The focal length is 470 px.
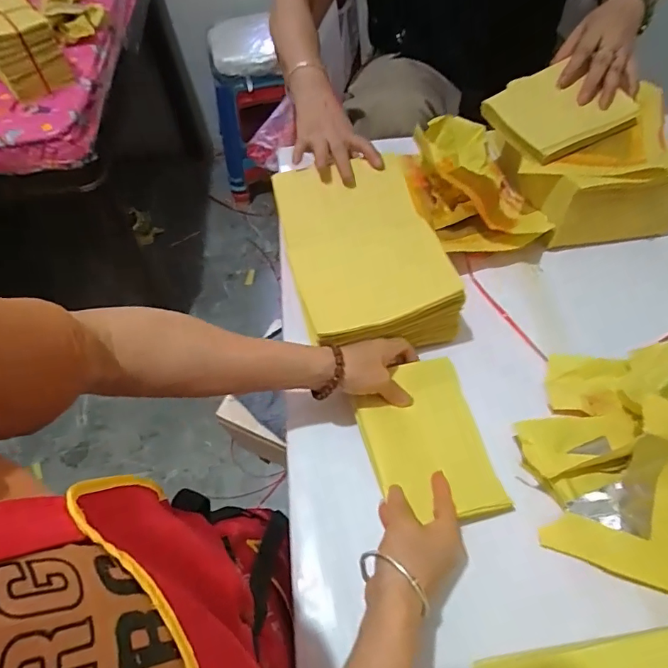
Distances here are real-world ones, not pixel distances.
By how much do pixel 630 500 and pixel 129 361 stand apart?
0.443 metres

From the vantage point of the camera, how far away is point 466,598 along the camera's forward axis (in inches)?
17.19

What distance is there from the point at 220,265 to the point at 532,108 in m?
1.506

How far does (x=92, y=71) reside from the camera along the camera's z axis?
1.120 meters

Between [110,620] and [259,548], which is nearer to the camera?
[110,620]

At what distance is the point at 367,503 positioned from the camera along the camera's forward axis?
0.479 meters

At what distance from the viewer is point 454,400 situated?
48.8 centimetres

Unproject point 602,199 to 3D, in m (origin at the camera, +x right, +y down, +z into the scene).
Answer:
(0.324, -0.162, 0.566)

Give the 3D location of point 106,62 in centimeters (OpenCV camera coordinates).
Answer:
(-55.5, -66.1, 114.1)

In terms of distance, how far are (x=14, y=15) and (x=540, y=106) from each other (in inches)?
41.01

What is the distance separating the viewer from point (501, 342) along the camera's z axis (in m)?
0.545

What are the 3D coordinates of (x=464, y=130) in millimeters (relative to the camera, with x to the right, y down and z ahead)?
(189, -294, 679)

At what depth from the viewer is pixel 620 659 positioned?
34.9 cm

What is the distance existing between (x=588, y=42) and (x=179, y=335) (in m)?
0.635

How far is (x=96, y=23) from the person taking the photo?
116.1 cm

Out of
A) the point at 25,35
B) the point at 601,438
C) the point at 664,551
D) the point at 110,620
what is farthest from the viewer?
the point at 25,35

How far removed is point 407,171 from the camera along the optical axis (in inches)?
27.68

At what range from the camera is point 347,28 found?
1.119m

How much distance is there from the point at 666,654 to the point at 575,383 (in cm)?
24.9

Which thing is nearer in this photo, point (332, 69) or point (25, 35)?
point (25, 35)

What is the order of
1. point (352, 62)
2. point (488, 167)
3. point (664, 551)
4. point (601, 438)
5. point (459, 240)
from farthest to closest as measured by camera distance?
point (352, 62) → point (488, 167) → point (459, 240) → point (601, 438) → point (664, 551)

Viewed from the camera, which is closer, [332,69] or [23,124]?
[23,124]

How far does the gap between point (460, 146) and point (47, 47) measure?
890 mm
